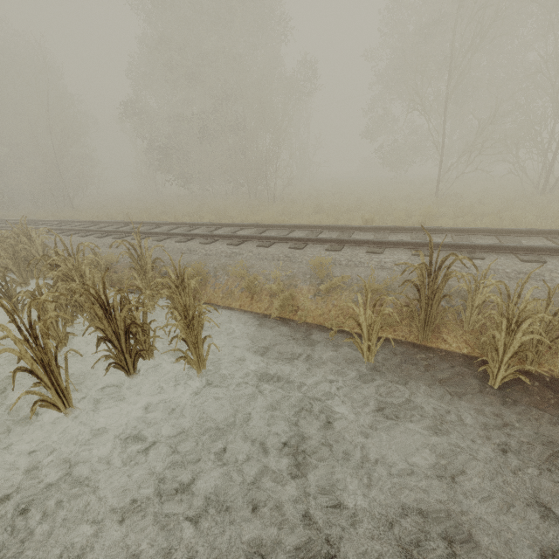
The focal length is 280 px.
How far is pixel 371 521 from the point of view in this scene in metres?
2.50

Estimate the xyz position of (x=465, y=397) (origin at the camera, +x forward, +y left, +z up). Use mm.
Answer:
(3570, -2371, -1512)

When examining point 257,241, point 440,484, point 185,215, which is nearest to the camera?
point 440,484

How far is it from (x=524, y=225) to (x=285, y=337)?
9395 millimetres

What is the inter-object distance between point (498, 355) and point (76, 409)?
18.6 feet

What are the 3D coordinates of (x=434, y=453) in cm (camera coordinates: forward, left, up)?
(299, -166, -186)

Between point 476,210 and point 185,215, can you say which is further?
point 185,215

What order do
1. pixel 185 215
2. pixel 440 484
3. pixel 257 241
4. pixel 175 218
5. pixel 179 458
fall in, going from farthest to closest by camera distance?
1. pixel 185 215
2. pixel 175 218
3. pixel 257 241
4. pixel 179 458
5. pixel 440 484

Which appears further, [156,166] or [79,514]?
[156,166]

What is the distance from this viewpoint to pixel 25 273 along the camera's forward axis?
26.9 ft

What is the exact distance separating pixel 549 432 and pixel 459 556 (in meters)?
1.82

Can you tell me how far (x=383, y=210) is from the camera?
12.6m

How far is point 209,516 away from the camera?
2627 mm

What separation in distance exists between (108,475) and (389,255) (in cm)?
618

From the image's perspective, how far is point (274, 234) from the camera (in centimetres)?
889

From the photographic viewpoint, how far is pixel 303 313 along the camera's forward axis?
17.3ft

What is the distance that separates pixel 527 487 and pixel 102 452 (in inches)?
177

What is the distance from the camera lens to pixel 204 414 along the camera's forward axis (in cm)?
371

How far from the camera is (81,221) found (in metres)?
13.7

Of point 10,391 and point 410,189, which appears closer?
point 10,391

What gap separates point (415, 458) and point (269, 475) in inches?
61.1

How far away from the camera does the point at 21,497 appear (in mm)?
2914
